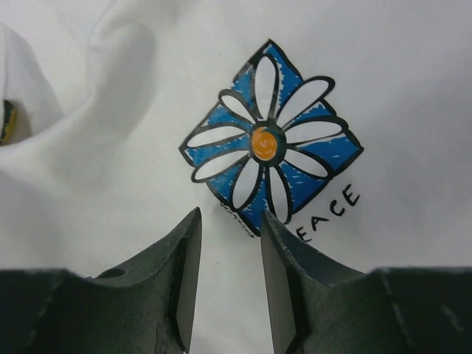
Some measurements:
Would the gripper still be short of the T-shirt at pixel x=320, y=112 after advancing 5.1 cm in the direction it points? No.
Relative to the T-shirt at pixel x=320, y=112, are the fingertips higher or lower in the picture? Lower.
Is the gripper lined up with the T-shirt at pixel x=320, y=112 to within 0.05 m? No.
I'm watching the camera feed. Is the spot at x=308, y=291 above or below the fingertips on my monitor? Below.
